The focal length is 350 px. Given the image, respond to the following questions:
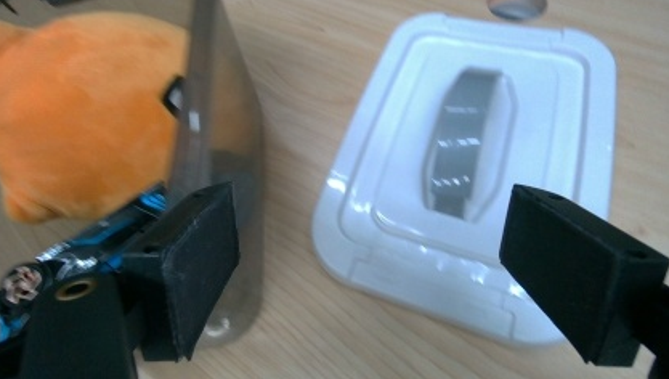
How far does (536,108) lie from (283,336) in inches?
9.40

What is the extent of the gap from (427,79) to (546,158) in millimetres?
107

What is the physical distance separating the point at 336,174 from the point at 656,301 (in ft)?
0.663

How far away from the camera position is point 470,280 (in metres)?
0.209

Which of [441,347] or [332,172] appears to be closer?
[441,347]

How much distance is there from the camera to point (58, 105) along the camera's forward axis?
0.601 ft

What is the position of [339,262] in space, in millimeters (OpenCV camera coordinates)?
(3, 47, 226)

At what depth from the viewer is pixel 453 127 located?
0.212 metres

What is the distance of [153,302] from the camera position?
6.5cm

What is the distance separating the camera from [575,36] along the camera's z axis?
28.1 cm

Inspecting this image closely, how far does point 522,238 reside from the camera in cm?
8.9

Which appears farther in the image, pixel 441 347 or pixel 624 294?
pixel 441 347

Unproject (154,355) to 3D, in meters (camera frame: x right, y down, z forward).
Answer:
(-0.035, 0.033, 0.068)

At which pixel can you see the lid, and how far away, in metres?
[477, 156], 0.206 metres

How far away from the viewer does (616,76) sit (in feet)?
0.850

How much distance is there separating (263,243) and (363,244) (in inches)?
2.67

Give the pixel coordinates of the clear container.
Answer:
[225, 172]

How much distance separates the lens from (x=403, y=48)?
30.2 centimetres

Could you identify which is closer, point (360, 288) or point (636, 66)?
point (360, 288)
